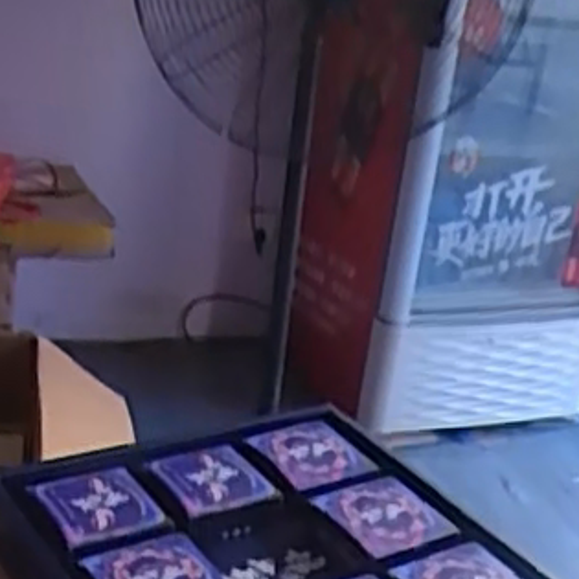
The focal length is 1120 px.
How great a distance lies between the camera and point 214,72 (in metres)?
2.04

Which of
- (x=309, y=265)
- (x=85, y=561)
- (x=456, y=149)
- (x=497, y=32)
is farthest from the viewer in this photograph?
(x=309, y=265)

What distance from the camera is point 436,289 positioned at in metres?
2.74

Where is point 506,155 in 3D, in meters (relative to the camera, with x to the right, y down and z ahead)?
(0.538, -0.334, 2.835)

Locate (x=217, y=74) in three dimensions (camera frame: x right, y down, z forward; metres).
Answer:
(-0.132, -0.395, 2.050)

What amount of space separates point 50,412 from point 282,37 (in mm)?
777

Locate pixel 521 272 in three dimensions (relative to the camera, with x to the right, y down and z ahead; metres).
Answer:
(0.572, -0.041, 2.825)

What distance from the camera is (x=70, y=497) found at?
0.86 meters

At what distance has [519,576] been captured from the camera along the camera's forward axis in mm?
852

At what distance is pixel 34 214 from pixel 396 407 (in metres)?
1.03

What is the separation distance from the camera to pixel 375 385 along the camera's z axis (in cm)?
285.8

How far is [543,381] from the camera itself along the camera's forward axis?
2854 mm

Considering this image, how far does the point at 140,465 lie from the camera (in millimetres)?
917

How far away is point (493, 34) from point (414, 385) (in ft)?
3.02

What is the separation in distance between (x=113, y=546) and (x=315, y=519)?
0.588 feet

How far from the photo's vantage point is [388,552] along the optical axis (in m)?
0.87

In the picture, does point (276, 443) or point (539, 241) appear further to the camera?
point (539, 241)

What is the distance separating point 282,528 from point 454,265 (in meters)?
1.91

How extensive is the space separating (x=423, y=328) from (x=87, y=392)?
976 mm

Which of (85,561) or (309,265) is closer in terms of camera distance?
(85,561)

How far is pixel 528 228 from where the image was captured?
277.7cm

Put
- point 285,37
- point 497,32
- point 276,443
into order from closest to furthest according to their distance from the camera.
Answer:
point 276,443 → point 285,37 → point 497,32

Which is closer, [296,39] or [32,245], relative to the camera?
[296,39]
